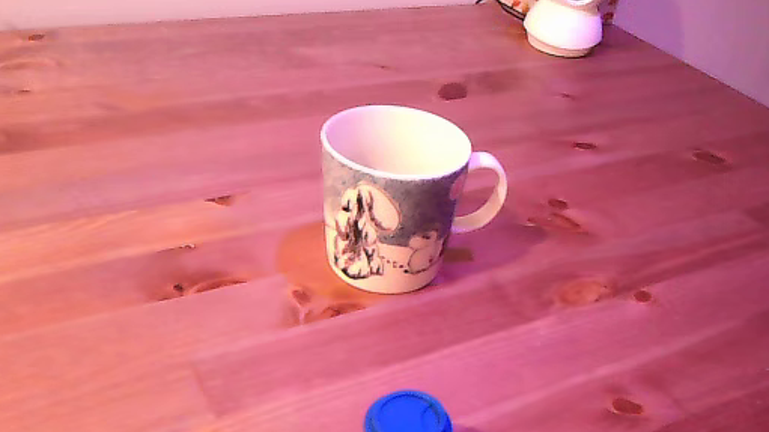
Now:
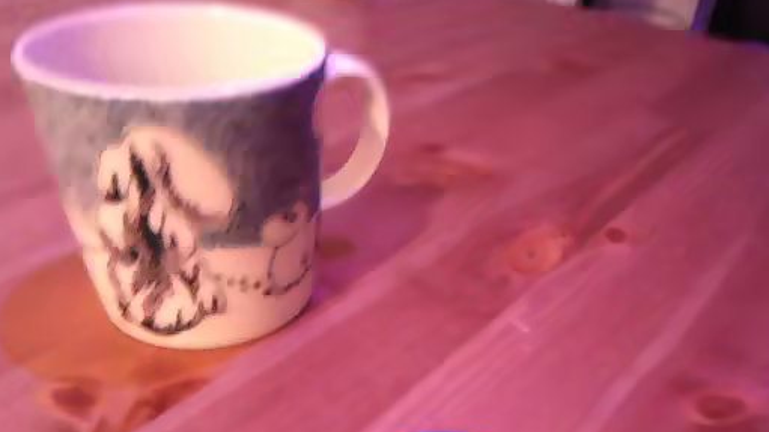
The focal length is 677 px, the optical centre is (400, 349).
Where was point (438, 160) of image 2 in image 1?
[557, 213]
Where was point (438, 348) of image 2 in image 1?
[487, 327]
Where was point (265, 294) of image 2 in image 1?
[405, 272]
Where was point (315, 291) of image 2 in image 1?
[436, 277]
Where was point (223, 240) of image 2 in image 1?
[389, 240]
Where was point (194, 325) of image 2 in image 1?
[365, 278]
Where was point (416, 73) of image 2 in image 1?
[583, 140]
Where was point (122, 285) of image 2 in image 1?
[338, 248]
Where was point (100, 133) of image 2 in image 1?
[348, 181]
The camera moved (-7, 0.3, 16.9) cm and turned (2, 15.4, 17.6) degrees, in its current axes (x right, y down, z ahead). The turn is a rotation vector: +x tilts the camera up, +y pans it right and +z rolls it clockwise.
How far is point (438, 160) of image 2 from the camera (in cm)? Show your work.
Same point in image 1: (557, 213)
Lens distortion: small
Corrected for the turn = (557, 213) rotated by (-2, -15.4, -17.6) degrees = (331, 227)
Shift in x = 331 - 438 = -107 px
Pixels from centre = 331 - 400 = -69 px
Depth = (focal length · move right - pixels from centre · move ahead) / shift = (677 · (-7) - (-69) · 16.9) / (-107) = (-4739 - (-1166.1)) / (-107) = -3572.9 / (-107) = 33.4 cm
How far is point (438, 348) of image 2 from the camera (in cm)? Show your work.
Same point in image 1: (487, 327)
Lens distortion: small
Corrected for the turn = (487, 327) rotated by (-2, -15.4, -17.6) degrees = (300, 353)
Shift in x = 300 - 438 = -138 px
Pixels from centre = 300 - 400 = -100 px
Depth = (focal length · move right - pixels from centre · move ahead) / shift = (677 · (-7) - (-100) · 16.9) / (-138) = (-4739 - (-1690)) / (-138) = -3049 / (-138) = 22.1 cm
